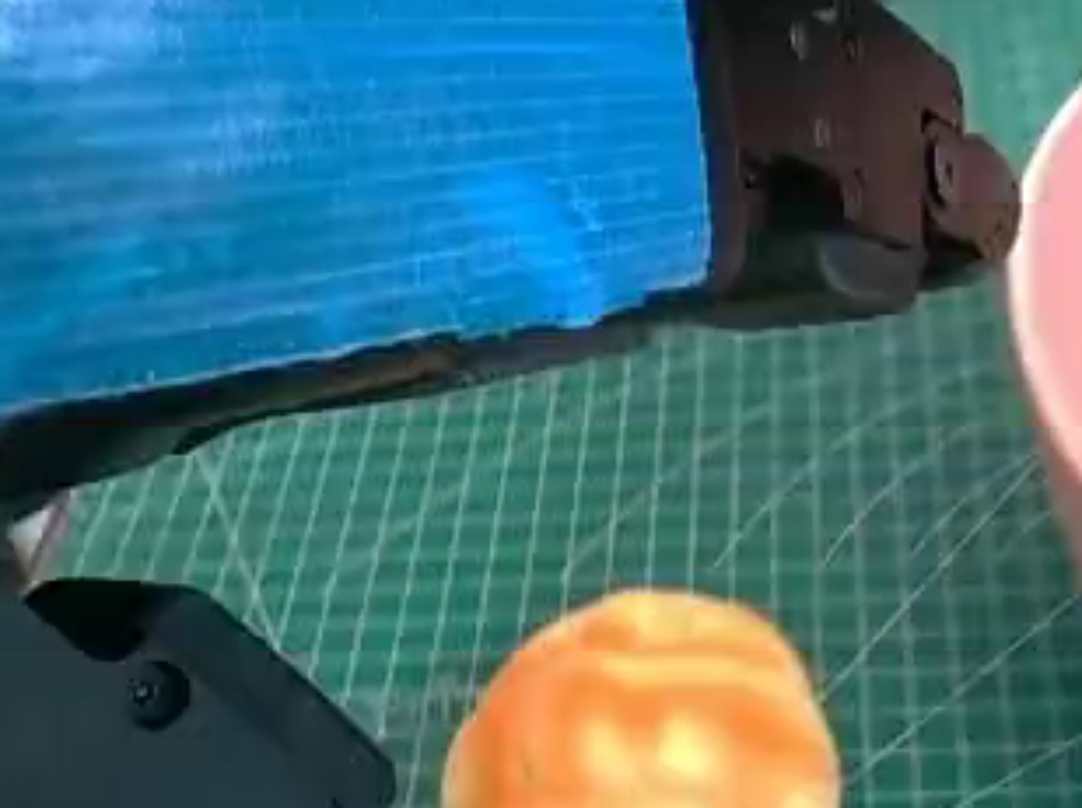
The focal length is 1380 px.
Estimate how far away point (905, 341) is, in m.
0.35
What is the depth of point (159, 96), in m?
0.06
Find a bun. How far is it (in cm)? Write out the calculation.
Position in the image: (646, 795)
Edges: (442, 801), (838, 801)
Span in pixels = 838 - 442 = 396 px
True span ≈ 7.2 cm
Depth = focal length · true span / span in pixels = 1380 · 7.2 / 396 = 25.1 cm
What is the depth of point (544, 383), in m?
0.36
